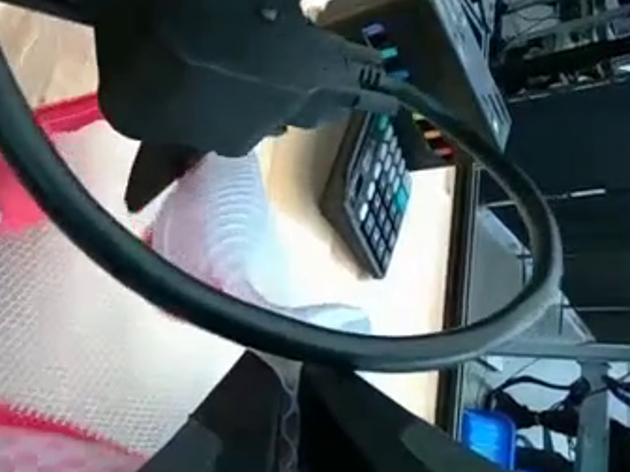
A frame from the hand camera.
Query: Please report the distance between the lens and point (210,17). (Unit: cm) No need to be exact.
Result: Its depth is about 15 cm.
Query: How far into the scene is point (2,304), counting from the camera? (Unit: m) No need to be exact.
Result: Roughly 0.26 m from the viewpoint.
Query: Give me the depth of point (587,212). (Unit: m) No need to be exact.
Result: Looks like 3.29 m.
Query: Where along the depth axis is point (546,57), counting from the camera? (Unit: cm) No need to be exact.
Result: About 299 cm from the camera.
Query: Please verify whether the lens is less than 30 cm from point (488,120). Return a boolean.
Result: false
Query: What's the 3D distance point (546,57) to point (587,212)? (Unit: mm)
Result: I get 827 mm.
